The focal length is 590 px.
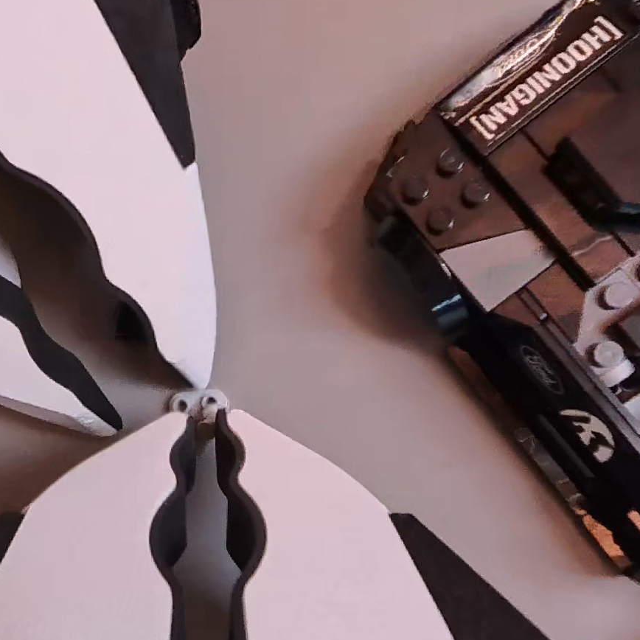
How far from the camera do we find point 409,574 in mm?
82

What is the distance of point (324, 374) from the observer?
6.16 inches

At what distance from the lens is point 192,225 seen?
0.122 meters

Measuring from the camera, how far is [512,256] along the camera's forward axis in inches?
5.18

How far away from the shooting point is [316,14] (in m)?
0.176

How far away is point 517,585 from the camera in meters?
0.142

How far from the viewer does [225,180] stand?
0.555ft

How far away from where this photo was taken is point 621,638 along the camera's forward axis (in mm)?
138

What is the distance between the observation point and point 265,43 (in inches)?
6.91
